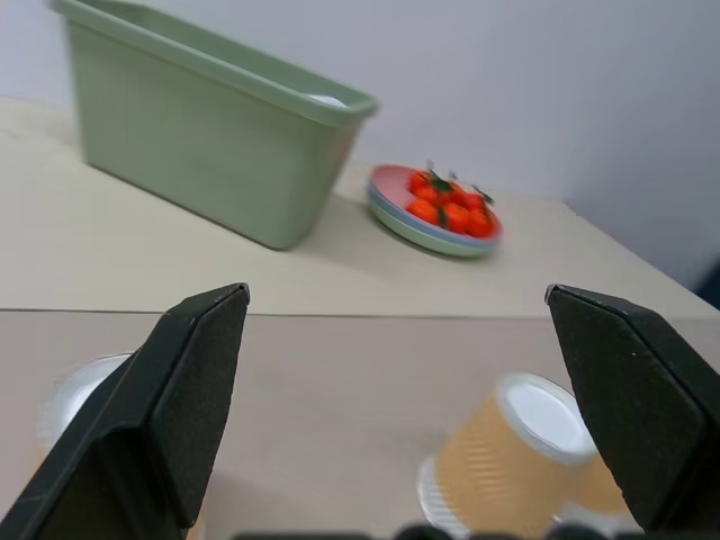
Find the depth of the surface at (x=435, y=306). [mm] Number only. 432
Find the depth of the surface at (x=161, y=347). [mm] Number only. 69
Find the depth of the surface at (x=467, y=468). [mm] Number only. 228
